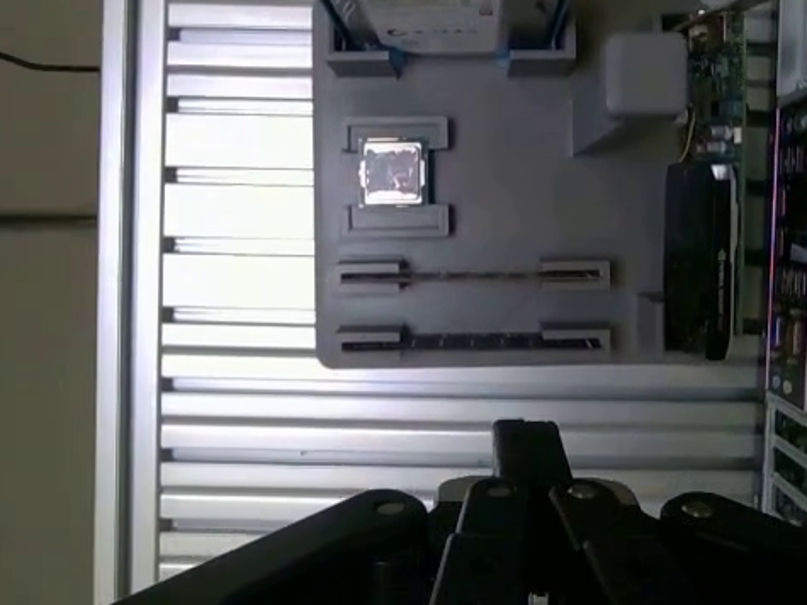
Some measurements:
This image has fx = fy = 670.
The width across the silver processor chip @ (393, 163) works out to 3.5 centimeters.
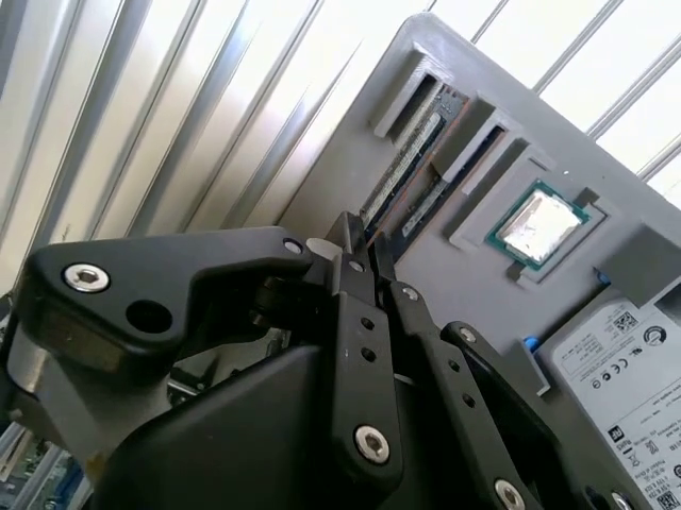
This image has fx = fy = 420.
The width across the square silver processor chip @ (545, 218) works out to 3.2 centimeters.
